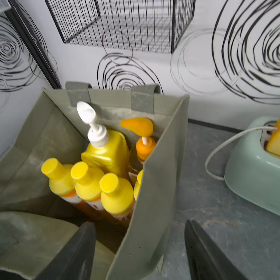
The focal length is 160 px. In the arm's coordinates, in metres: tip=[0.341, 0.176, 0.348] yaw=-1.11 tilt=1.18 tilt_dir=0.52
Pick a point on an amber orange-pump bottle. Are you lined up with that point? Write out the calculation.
Amber orange-pump bottle: at (144, 147)
Where the gripper would land, going straight down: (161, 269)
Gap right in the picture: about -0.008 m
Gap up in the picture: about 0.138 m
Picture right, in the arm's axes = (cos(yaw), sin(yaw)) = (cos(-1.11), sin(-1.11)) = (0.445, -0.896)
Picture up, in the arm's axes = (-sin(yaw), cos(yaw)) = (0.896, 0.445)
Move = gap right * picture right + gap up * picture up = -0.008 * (0.445, -0.896) + 0.138 * (0.896, 0.445) = (0.120, 0.069) m
Target = tip + move = (0.341, 0.176) + (0.120, 0.069) = (0.461, 0.245) m
Distance to move = sqrt(0.120^2 + 0.069^2) = 0.138 m
Lined up (within 0.02 m)? 0.138 >= 0.02, so no
